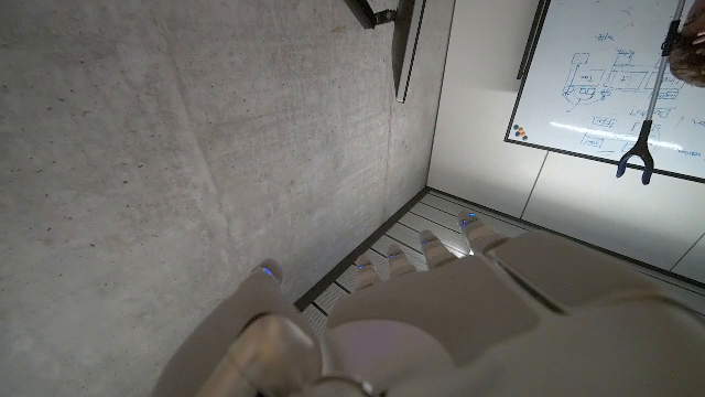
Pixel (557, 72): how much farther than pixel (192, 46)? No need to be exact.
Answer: The difference in camera distance, pixel (557, 72) minus pixel (192, 46), is 2 feet.
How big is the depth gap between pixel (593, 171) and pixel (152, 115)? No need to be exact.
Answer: With pixel (152, 115) set to zero depth, pixel (593, 171) sits at 3 feet.
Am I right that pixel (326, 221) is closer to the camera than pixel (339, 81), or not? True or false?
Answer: false
